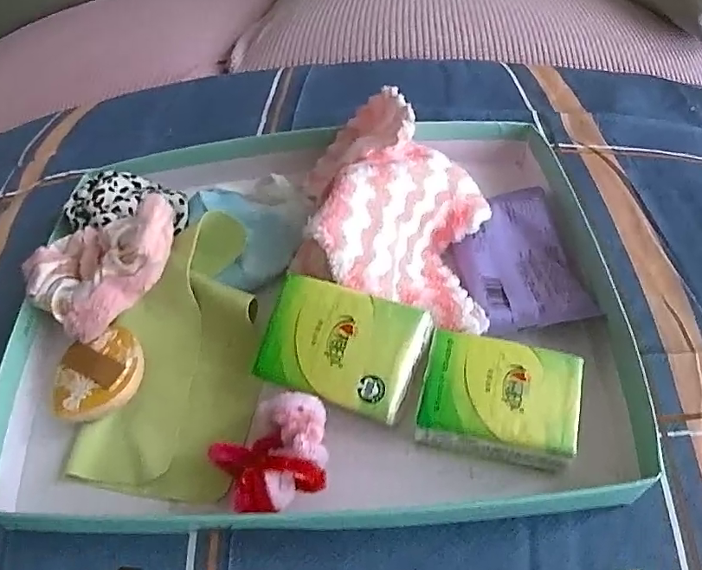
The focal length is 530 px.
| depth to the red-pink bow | 19 cm |
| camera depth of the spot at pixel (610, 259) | 27 cm |
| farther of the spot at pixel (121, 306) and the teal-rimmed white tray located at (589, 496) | The spot at pixel (121, 306) |
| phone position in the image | Not in view |
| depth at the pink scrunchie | 23 cm |
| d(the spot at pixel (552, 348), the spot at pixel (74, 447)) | 23 cm |
